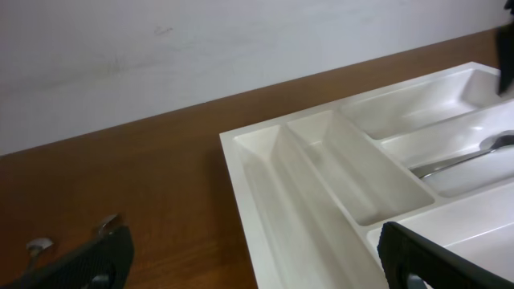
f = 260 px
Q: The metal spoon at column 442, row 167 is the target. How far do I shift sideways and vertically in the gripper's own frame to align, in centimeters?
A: 22.4 to the right; 9.0 down
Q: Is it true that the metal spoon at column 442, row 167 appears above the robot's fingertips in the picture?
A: yes
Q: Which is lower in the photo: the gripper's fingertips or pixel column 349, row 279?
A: pixel column 349, row 279
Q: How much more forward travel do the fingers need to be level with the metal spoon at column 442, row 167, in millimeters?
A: 200
